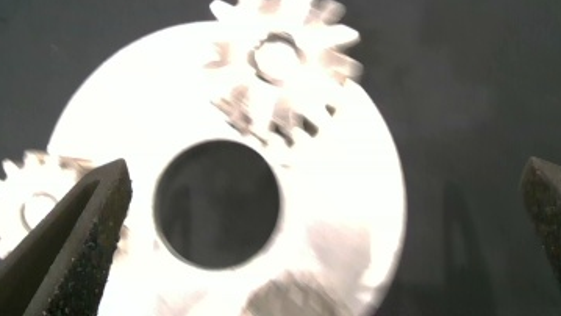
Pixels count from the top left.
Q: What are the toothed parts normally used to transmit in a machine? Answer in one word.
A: Motion
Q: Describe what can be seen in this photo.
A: A bright, round plate with a circular hole in its middle lies on a flat surface, with toothed metal gears at its top and left edges. The gripper's fingers are partly visible at the left and right sides of the view.
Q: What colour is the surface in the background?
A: Dark grey or black
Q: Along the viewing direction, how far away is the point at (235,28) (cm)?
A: About 16.3 centimeters
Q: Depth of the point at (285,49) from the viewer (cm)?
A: About 16.1 centimeters
